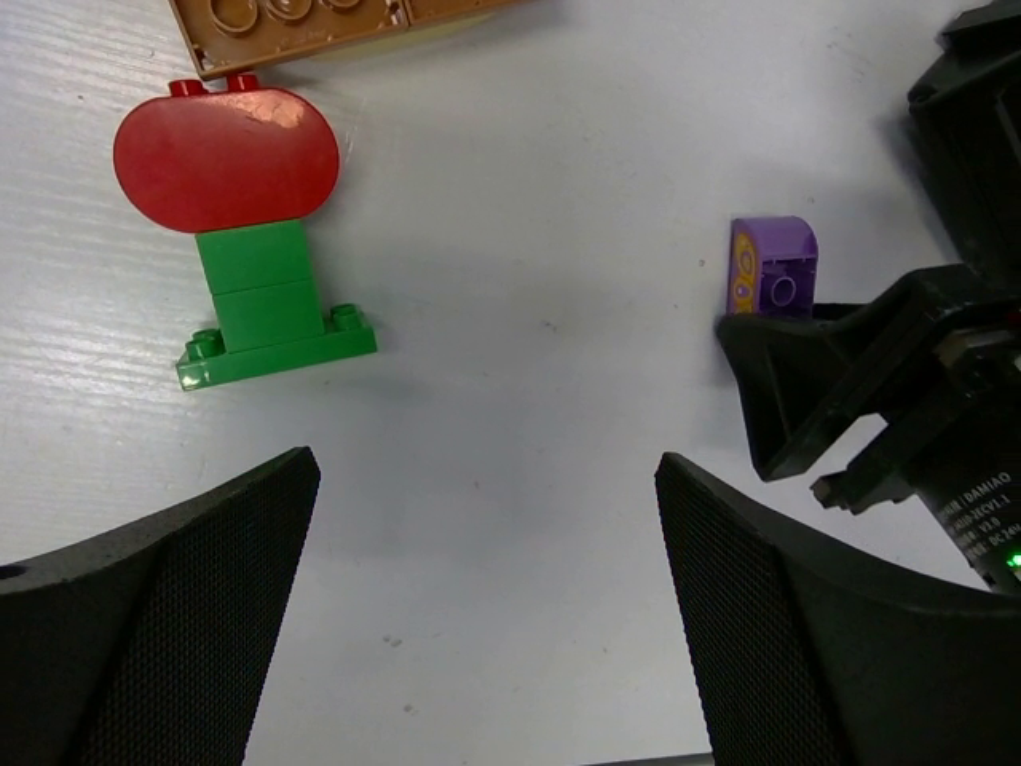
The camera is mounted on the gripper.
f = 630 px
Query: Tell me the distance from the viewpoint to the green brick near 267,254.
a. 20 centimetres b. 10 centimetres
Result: a.
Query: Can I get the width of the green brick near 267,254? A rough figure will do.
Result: 2 centimetres
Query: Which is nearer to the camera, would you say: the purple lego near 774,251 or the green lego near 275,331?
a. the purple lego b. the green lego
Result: b.
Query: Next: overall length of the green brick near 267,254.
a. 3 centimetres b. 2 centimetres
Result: a.
